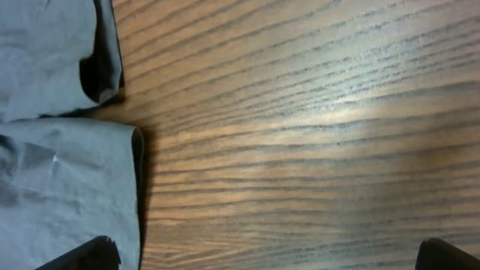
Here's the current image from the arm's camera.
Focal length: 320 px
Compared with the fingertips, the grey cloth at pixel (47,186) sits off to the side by 16cm left.
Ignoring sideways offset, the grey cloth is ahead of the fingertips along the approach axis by 12cm.
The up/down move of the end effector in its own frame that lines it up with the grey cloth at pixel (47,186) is 6cm down.
